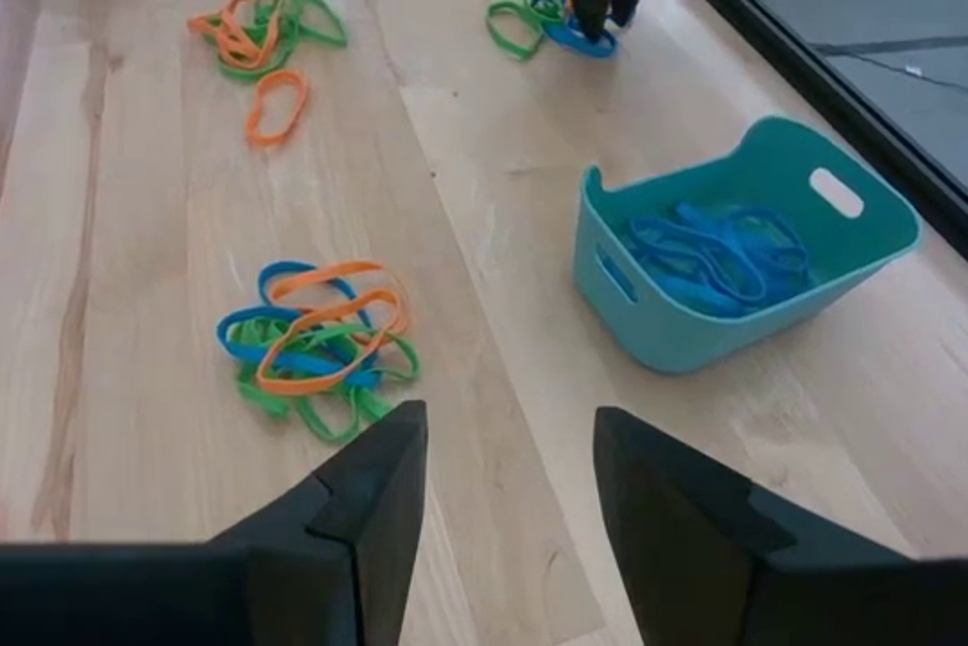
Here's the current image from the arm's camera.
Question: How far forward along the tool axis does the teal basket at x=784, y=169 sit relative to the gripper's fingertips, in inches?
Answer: about 9.4 inches

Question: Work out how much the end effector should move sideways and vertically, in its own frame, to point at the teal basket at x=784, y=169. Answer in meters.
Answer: 0.170 meters right / 0.024 meters up

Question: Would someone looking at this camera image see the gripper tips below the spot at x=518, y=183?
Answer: yes

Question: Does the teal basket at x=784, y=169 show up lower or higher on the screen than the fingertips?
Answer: higher

